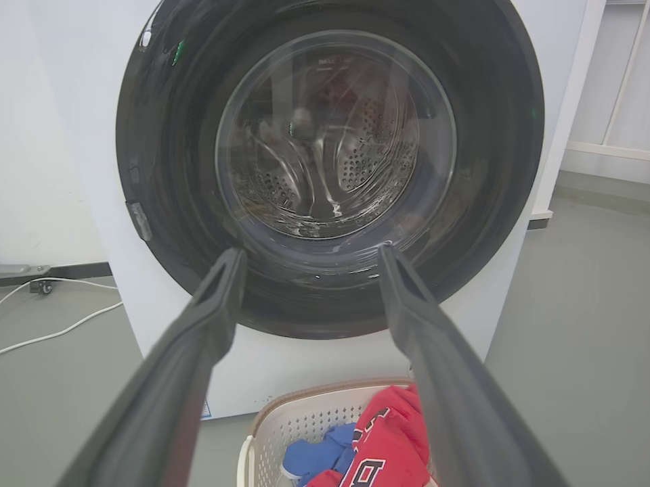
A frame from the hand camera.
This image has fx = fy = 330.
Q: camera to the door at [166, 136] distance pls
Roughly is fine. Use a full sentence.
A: The depth of the door at [166, 136] is 348 mm.
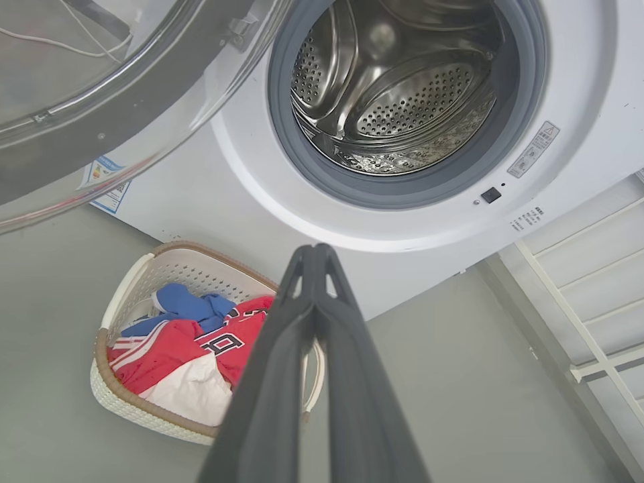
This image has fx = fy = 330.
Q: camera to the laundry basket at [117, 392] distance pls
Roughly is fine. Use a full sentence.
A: The depth of the laundry basket at [117, 392] is 344 mm.
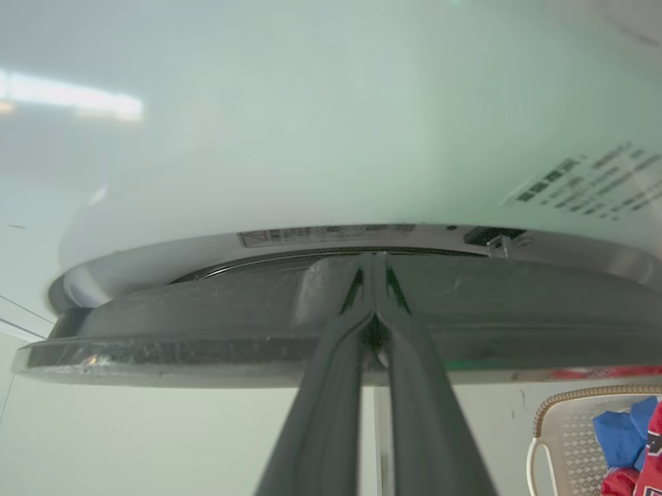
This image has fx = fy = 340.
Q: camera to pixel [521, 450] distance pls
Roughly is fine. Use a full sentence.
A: The depth of pixel [521, 450] is 679 mm.
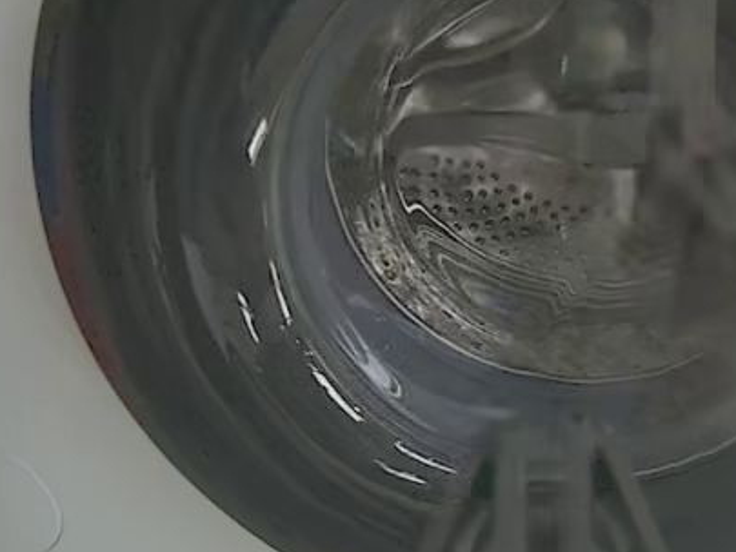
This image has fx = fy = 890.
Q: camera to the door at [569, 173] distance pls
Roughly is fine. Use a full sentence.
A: The depth of the door at [569, 173] is 481 mm.
